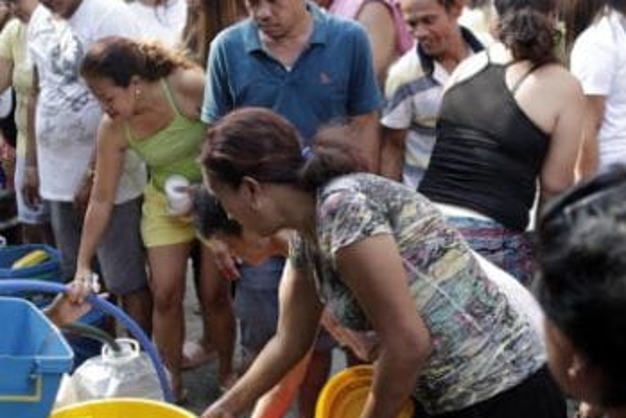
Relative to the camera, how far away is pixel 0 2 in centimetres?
529

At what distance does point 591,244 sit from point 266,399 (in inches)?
71.5

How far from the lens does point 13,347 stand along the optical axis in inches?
96.9

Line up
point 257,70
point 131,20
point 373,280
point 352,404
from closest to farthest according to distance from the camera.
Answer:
point 373,280 → point 352,404 → point 257,70 → point 131,20

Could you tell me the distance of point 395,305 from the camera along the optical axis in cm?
208

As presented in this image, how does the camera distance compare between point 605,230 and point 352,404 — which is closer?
point 605,230

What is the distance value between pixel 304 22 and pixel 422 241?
165 cm

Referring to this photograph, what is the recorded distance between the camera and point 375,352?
279 centimetres

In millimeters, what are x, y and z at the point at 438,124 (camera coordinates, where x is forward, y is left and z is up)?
(3408, -441, 293)

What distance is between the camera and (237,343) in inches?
201

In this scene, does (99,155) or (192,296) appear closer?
(99,155)

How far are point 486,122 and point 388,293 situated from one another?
1303 millimetres

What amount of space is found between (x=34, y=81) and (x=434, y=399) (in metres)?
3.29

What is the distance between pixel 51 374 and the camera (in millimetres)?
1988

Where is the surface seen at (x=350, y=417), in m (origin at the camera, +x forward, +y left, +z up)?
(3.02, -0.12, -0.68)

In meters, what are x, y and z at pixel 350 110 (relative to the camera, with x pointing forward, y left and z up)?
(3.70, -0.14, 0.38)

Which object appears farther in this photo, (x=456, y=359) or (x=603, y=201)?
(x=456, y=359)

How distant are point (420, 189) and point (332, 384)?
93 centimetres

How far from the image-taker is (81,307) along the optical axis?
3215 mm

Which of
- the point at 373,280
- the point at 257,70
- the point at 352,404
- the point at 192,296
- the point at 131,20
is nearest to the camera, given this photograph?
the point at 373,280

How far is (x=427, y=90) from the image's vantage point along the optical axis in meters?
3.83

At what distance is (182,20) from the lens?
559cm

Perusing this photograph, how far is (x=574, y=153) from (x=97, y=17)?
2.29m
